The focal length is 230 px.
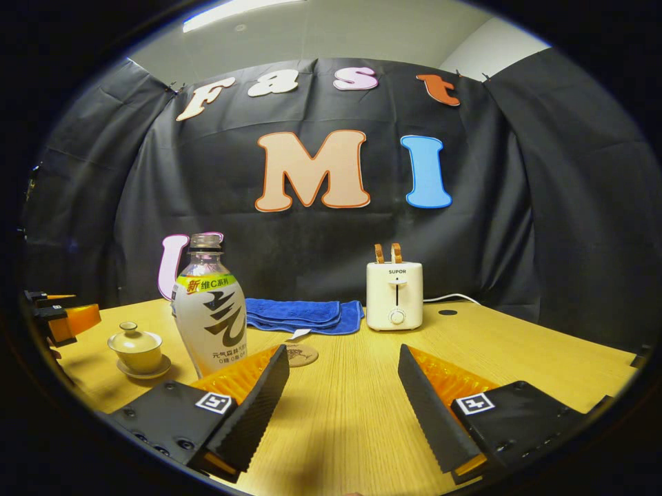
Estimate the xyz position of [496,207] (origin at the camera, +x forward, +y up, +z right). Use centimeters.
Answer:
(57.1, 16.0, 54.1)

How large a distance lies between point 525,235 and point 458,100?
2.144 ft

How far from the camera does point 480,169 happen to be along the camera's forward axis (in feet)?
1.870

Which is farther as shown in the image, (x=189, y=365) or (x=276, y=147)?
(x=276, y=147)

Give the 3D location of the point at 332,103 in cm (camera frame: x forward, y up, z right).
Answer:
(66.4, 61.5, -1.0)

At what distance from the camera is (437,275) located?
24.09 inches

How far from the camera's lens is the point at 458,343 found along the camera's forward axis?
311mm

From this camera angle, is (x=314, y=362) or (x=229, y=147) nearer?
(x=314, y=362)

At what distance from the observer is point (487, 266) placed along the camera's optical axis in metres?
0.576

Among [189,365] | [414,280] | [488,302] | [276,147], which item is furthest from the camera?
[276,147]

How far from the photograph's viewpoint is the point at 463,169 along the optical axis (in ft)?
1.934

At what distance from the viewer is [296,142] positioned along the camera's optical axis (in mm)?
674

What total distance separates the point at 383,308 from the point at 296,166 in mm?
556

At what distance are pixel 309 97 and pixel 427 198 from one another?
640 millimetres

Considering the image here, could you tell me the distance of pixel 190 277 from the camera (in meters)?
0.141

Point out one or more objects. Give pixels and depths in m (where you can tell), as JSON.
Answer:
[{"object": "teacup", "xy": [136, 346]}, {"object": "toaster", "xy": [394, 295], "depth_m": 0.404}, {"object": "towel", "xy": [303, 313], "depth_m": 0.502}, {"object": "wooden table", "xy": [354, 406], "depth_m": 0.181}, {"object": "coaster", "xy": [301, 355], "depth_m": 0.319}, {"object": "water bottle", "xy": [209, 306]}]

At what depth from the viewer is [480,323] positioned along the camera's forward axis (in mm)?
385

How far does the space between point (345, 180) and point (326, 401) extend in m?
0.629
